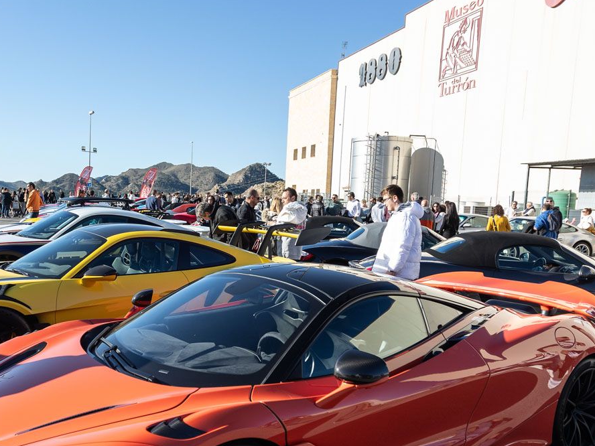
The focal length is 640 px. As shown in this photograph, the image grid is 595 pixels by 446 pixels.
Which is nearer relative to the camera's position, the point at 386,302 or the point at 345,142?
the point at 386,302

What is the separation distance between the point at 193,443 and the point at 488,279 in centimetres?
455

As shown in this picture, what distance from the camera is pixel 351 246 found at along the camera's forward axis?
905 centimetres

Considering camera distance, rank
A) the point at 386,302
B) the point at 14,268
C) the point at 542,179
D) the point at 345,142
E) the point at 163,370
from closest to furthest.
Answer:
the point at 163,370
the point at 386,302
the point at 14,268
the point at 542,179
the point at 345,142

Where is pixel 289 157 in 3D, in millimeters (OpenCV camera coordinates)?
(-1081, -6349, 64102)

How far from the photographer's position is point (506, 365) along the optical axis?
3.54 metres

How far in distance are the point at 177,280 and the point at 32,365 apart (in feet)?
9.30

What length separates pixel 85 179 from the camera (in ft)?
99.3

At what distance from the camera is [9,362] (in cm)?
306

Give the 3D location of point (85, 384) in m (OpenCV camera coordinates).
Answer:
(-0.91, 0.70, 2.61)

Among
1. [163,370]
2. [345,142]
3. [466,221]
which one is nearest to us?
[163,370]

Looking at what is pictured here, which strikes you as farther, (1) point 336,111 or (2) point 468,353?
(1) point 336,111

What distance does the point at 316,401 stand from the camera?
2.66 m

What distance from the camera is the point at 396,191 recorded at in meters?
6.60

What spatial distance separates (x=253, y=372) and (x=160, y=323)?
749mm

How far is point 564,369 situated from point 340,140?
4729 cm

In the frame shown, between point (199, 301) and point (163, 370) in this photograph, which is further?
point (199, 301)

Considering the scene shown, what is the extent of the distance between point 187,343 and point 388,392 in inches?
37.0

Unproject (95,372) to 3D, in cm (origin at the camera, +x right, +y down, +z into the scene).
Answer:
(-92, 68, 277)

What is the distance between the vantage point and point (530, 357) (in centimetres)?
370

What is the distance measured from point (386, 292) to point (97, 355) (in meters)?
1.49

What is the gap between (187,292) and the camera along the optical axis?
11.5 feet

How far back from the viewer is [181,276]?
228 inches
